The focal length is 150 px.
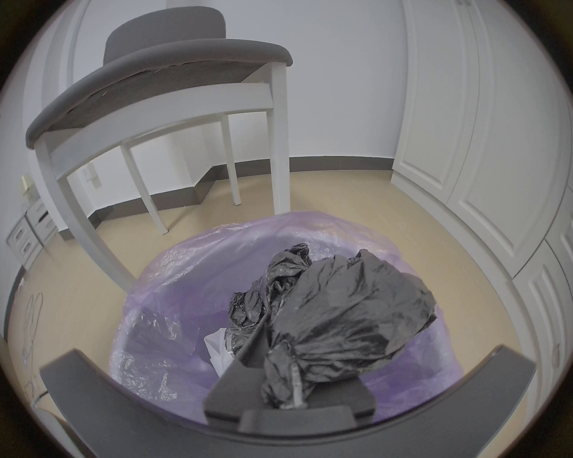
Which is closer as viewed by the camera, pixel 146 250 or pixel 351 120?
pixel 146 250

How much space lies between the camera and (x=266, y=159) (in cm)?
86.6

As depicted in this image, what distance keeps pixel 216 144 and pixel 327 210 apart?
702 mm

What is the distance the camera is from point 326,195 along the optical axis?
68.8 cm

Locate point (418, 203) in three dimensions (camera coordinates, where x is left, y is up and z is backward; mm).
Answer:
(-671, 126, -631)

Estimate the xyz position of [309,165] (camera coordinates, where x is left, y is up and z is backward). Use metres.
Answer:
(-0.144, 0.392, -0.918)

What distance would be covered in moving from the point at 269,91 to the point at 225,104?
6.5 cm

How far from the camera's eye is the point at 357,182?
0.804 meters

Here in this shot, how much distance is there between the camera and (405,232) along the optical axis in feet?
1.581

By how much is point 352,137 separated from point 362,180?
0.927ft

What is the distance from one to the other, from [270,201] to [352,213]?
34.3 cm

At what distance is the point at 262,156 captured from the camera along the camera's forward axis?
0.851m

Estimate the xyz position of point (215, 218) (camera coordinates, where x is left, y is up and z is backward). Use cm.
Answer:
(28.1, 4.1, -57.8)

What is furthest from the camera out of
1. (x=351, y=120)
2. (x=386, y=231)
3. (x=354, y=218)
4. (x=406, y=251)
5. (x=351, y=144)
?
(x=351, y=144)

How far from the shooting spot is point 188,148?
563mm

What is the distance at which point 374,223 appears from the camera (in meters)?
0.527

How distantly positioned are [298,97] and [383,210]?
2.322 ft

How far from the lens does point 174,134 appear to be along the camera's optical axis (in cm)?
47.1

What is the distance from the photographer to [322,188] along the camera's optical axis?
29.25 inches

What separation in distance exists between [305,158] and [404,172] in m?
0.572

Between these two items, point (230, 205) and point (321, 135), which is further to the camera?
point (321, 135)

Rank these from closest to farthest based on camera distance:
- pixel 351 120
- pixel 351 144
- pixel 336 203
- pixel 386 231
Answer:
pixel 386 231 → pixel 336 203 → pixel 351 120 → pixel 351 144
